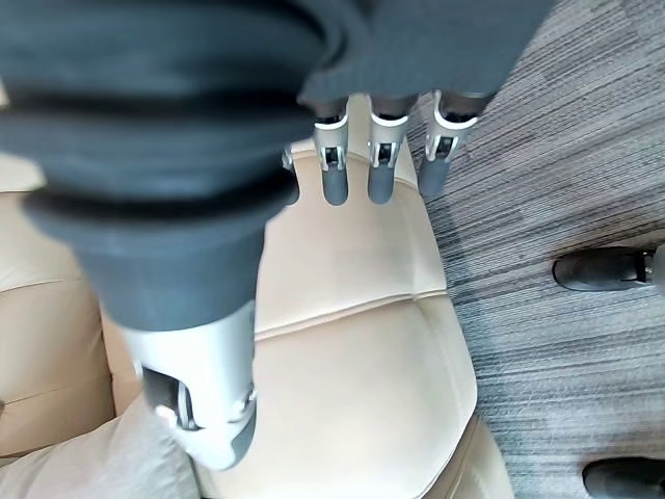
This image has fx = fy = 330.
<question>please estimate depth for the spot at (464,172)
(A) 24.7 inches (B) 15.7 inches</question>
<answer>A</answer>
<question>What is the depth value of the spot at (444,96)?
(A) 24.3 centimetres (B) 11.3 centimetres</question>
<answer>B</answer>
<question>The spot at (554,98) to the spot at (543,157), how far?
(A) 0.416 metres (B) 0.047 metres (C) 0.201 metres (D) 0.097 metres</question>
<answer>D</answer>
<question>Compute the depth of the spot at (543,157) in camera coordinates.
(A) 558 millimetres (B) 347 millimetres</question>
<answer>A</answer>
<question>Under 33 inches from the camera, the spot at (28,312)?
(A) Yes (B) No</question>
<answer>A</answer>
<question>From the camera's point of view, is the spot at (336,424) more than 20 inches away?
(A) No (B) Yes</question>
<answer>A</answer>
